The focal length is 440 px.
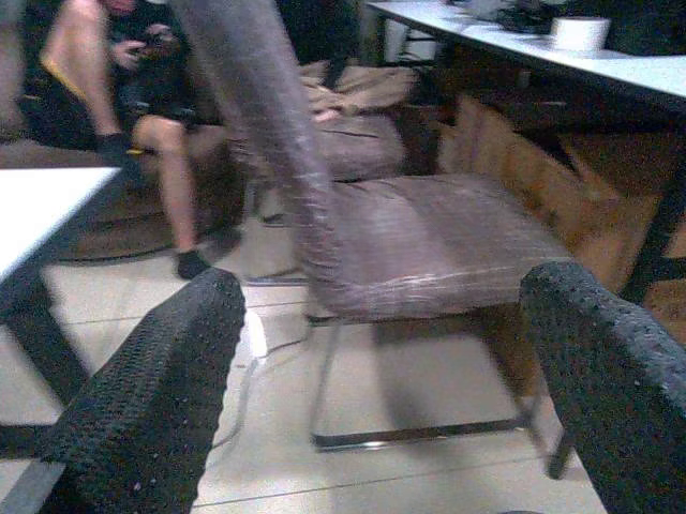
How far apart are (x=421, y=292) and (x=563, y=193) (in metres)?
0.329

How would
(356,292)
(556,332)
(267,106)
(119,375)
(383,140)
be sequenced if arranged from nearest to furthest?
1. (119,375)
2. (556,332)
3. (267,106)
4. (356,292)
5. (383,140)

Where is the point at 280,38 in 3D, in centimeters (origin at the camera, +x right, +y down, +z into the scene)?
(-7.7, -26.1, 51.7)

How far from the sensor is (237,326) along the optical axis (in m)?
0.098

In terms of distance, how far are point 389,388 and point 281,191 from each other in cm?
62.9

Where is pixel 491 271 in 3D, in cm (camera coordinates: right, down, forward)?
(23.1, 2.6, 68.1)

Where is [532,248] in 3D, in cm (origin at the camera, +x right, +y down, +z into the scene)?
(31.6, -1.1, 72.7)

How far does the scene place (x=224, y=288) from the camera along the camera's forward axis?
92 millimetres

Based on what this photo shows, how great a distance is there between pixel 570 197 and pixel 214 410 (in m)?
0.788

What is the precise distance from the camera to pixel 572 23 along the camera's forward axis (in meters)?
0.731

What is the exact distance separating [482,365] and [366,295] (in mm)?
536

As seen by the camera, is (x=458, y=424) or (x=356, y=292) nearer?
(x=356, y=292)

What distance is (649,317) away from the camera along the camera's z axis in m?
0.071

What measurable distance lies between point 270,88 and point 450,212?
1.498ft

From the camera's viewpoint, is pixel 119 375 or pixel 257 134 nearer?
pixel 119 375

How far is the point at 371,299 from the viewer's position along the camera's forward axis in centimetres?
66.8

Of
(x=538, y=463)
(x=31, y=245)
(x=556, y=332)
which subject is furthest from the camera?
(x=538, y=463)

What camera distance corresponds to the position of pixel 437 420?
3.121 ft

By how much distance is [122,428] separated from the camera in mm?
56

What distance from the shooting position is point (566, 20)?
2.410 ft

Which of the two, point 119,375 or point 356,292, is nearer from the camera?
point 119,375

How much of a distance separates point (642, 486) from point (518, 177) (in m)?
0.923

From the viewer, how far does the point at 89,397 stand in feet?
0.198
